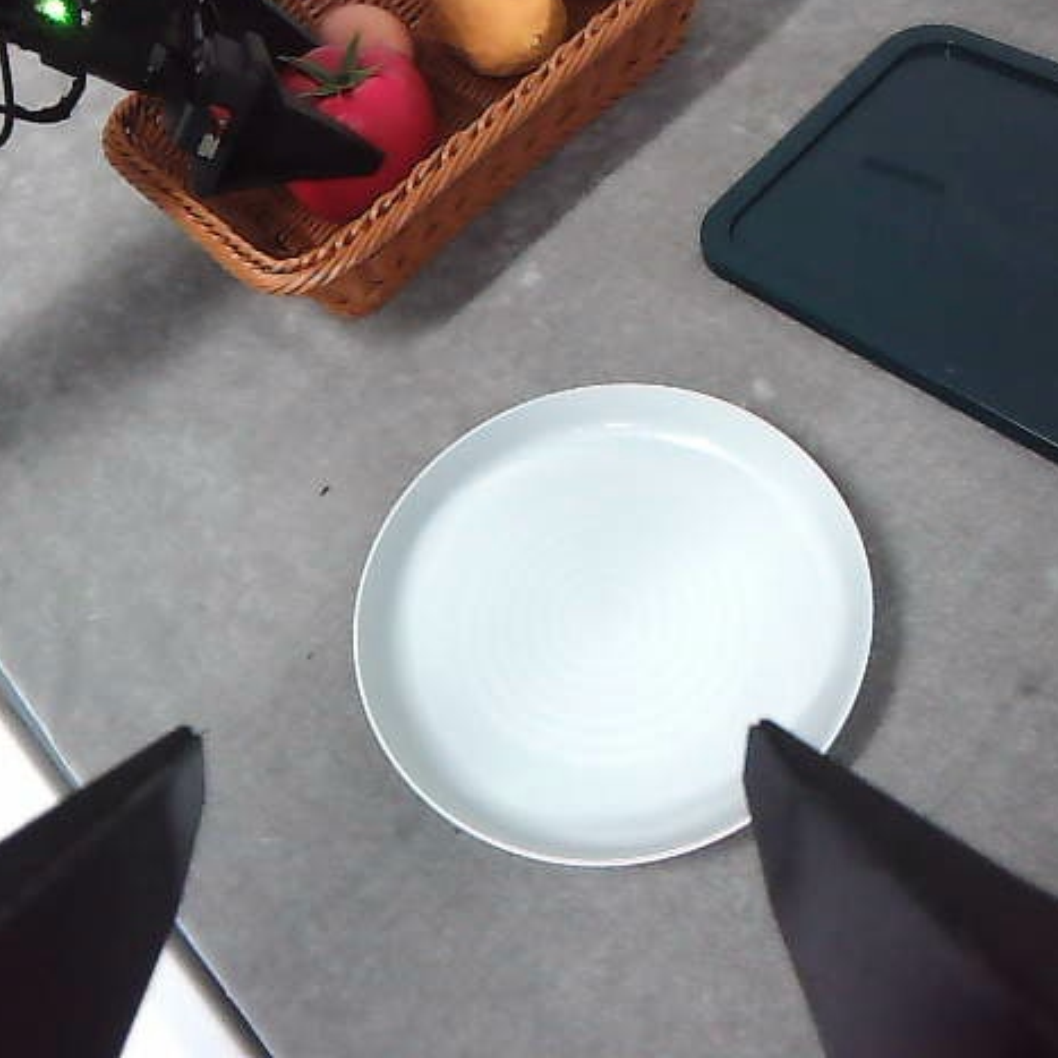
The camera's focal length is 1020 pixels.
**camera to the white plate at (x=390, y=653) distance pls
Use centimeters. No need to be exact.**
Roughly 39 cm.

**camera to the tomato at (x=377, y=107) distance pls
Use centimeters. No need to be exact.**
Roughly 46 cm.

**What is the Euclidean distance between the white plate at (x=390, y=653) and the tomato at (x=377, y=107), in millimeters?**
250 mm

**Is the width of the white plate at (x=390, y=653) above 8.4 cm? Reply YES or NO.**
YES

